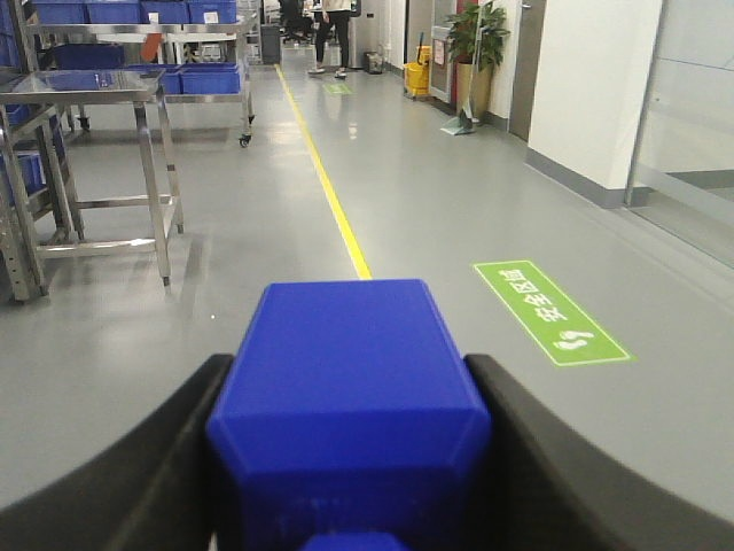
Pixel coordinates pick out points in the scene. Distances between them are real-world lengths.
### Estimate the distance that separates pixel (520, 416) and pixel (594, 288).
Roughly 2.37 m.

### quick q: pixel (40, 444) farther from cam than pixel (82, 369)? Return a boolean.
false

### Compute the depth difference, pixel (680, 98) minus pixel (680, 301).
Pixel (680, 98) is farther by 0.50 m.

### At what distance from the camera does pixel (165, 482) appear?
Roughly 0.08 m from the viewpoint.

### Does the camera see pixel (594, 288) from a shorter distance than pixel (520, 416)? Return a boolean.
false

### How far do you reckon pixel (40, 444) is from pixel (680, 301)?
About 2.19 m apart.

